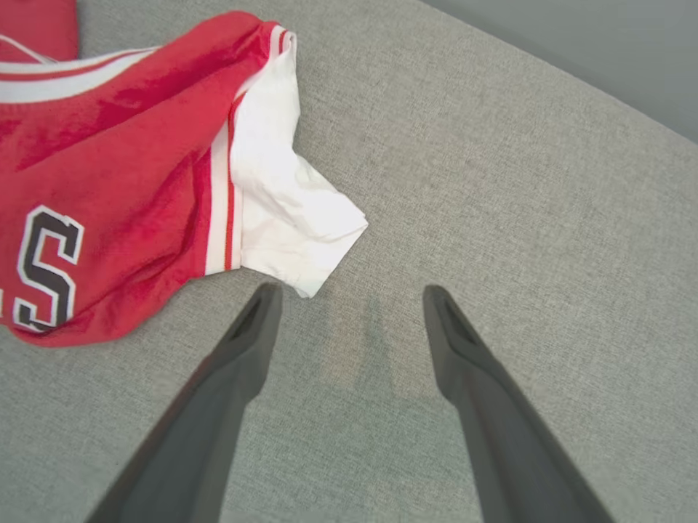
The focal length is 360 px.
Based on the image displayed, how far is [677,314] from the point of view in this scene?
22.4cm

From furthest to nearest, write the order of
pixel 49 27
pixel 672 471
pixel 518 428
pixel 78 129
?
pixel 672 471, pixel 49 27, pixel 78 129, pixel 518 428

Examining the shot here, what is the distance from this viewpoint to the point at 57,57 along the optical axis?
19.0 cm

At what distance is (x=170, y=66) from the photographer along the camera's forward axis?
171 millimetres

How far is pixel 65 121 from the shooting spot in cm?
16.9

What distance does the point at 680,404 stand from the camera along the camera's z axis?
21.9 centimetres

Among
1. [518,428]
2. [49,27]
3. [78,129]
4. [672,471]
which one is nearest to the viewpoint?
[518,428]

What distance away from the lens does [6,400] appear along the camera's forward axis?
0.604 feet

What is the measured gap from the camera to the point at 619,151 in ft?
0.78

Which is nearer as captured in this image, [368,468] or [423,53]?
[368,468]

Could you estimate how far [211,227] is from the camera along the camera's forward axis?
0.19 metres

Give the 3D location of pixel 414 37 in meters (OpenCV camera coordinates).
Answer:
(0.044, -0.149, 0.236)

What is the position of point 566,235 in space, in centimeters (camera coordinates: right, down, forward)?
(13.3, -1.6, 22.1)

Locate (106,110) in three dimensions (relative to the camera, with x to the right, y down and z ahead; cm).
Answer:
(-12.1, -7.5, 17.0)

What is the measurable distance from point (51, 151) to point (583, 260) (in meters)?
0.30

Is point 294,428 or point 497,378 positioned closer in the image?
point 497,378

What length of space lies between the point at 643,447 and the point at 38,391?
13.81 inches

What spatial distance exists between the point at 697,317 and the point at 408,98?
23.1 centimetres

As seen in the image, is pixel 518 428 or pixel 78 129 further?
pixel 78 129

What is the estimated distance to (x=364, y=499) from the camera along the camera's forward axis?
193 millimetres

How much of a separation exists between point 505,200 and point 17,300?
25.7 cm

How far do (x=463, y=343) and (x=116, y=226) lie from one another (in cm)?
16.1

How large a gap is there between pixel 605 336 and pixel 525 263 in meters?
0.07
